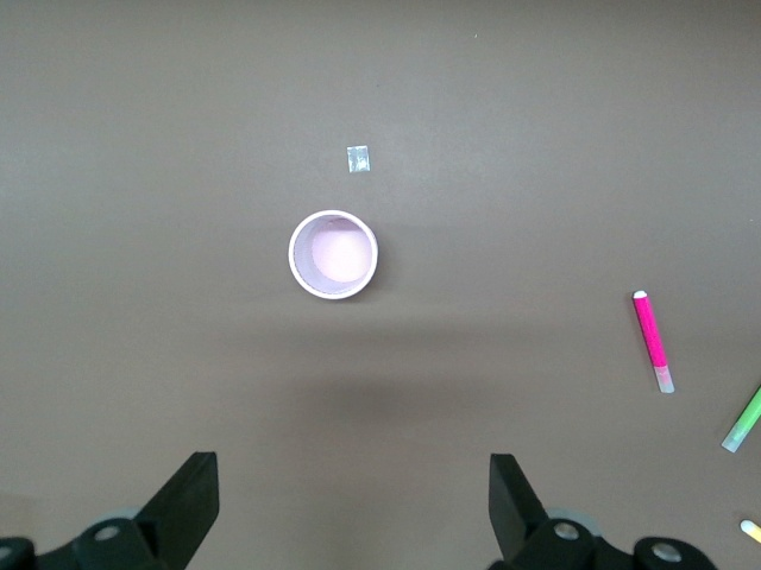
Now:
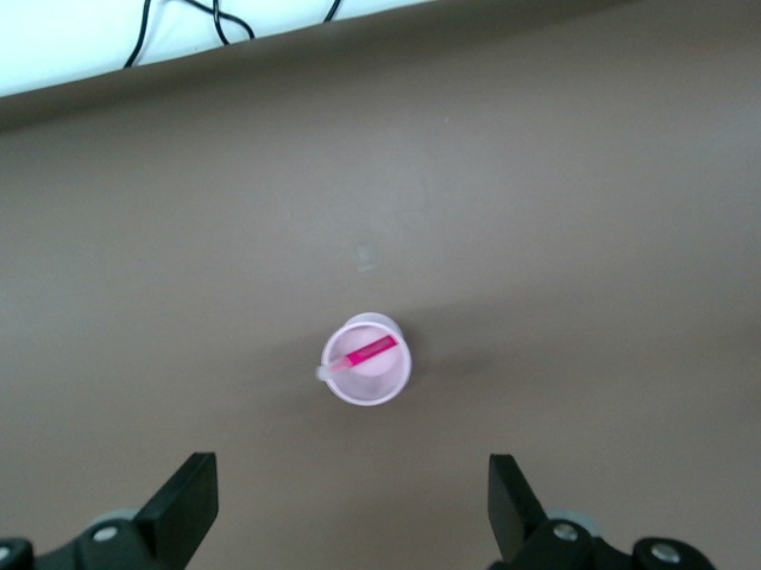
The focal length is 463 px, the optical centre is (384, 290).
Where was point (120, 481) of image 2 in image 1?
[68, 324]
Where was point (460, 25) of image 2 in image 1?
out of view
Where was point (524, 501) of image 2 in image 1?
on the gripper
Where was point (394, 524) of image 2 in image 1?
[325, 430]
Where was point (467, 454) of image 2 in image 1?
[413, 379]
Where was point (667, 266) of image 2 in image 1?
[657, 242]
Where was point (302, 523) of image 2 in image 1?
[237, 407]
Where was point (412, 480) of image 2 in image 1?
[353, 392]
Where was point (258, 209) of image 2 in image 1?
[264, 81]
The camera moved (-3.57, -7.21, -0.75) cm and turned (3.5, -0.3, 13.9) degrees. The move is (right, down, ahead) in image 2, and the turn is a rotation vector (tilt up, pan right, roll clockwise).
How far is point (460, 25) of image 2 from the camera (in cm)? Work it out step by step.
Same point in image 1: out of view, so can't triangulate
Depth ~ 52.9 cm
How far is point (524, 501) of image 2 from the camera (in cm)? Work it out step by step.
Same point in image 1: it moves with the camera, so can't triangulate
Depth ~ 11.9 cm
